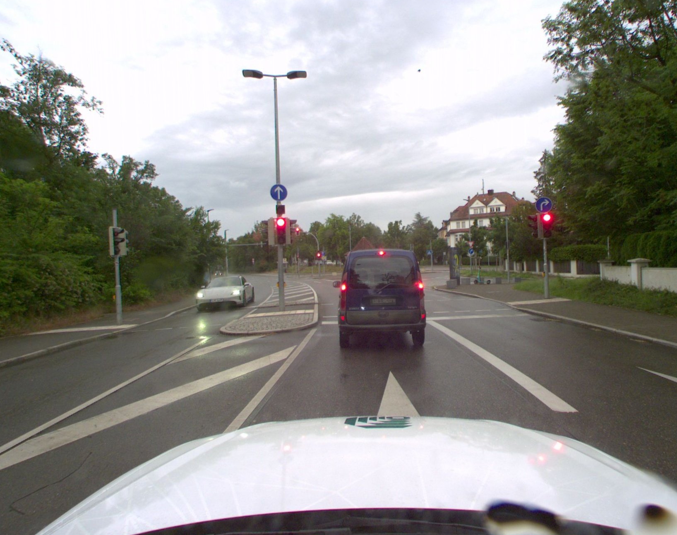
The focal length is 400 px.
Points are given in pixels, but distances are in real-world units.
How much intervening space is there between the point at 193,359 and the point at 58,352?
431 cm

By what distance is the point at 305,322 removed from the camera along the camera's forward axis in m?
10.4

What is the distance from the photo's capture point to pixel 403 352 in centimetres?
698

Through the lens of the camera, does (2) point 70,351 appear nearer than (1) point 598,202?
Yes

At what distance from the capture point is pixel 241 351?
7.74 m

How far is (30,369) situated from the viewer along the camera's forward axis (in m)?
7.67

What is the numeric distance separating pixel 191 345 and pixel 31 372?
260 centimetres

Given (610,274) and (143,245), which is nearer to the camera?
(610,274)

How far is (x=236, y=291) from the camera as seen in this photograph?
56.8ft

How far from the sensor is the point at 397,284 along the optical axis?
7117 millimetres

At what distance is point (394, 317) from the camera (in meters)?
7.09

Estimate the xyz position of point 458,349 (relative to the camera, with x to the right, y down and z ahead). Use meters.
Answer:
(2.18, 1.44, 7.05)

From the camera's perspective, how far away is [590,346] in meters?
6.81

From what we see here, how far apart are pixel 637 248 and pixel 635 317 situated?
197 inches

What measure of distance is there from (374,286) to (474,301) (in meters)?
9.57

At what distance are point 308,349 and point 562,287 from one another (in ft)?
46.6

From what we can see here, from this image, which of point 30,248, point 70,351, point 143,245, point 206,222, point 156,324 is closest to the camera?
point 70,351

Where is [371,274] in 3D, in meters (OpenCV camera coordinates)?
(0.62, 0.13, 7.17)

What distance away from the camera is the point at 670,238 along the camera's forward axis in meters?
10.8

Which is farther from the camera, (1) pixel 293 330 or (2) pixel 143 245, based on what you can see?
(2) pixel 143 245

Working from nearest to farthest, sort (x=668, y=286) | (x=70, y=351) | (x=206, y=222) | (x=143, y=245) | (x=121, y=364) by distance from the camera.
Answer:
(x=121, y=364) < (x=70, y=351) < (x=668, y=286) < (x=143, y=245) < (x=206, y=222)

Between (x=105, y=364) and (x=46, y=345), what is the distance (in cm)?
362

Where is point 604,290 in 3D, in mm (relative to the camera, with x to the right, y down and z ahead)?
(8781, 759, 12494)
